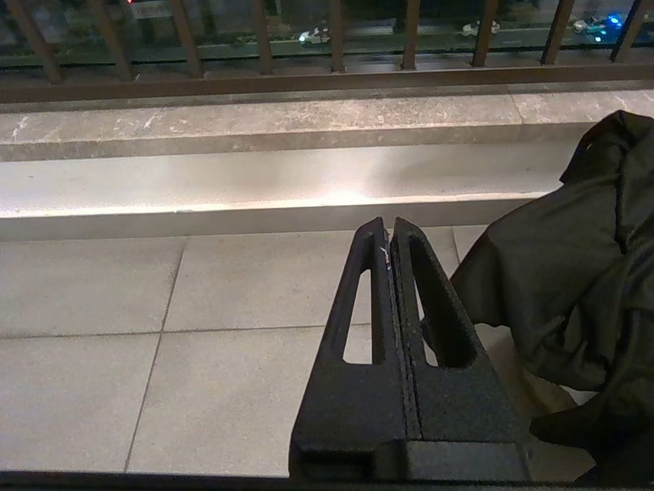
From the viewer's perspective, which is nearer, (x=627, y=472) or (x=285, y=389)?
(x=627, y=472)

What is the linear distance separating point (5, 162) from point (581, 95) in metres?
1.064

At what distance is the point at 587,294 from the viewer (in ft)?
1.451

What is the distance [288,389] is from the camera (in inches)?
30.53

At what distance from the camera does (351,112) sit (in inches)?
31.92

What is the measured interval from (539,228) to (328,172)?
0.491 meters

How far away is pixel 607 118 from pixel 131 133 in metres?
0.767

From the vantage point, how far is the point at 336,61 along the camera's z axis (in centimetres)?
78.4

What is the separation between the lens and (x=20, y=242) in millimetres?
1013

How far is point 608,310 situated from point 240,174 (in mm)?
681

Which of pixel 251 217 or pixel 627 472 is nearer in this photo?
pixel 627 472

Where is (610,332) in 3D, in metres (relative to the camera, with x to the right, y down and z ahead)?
(0.277, 0.084, 0.418)

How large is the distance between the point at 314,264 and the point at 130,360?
0.387 metres

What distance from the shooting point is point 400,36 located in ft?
2.561

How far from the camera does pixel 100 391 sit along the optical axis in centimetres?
79.5

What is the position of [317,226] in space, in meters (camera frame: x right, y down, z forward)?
(-0.020, -0.042, 0.979)

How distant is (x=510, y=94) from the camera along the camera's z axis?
819 millimetres

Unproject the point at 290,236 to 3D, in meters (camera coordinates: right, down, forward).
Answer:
(-0.078, -0.020, 0.982)

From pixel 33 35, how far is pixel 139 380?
60.2 cm

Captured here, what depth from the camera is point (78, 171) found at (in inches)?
35.11
